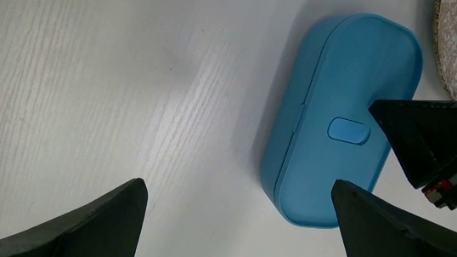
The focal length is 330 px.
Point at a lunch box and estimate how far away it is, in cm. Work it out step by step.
Position in the image: (313, 107)
Endpoints: (304, 226), (376, 15)
Size in pixels = √((376 − 304)² + (226 − 15)²) = 223 px
Physical size ≈ 18.5 cm
Depth = focal length × physical size / size in pixels = 330 × 18.5 / 223 = 27.4 cm
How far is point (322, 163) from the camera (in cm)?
28.6
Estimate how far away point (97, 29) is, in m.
0.238
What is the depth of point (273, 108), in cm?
30.6
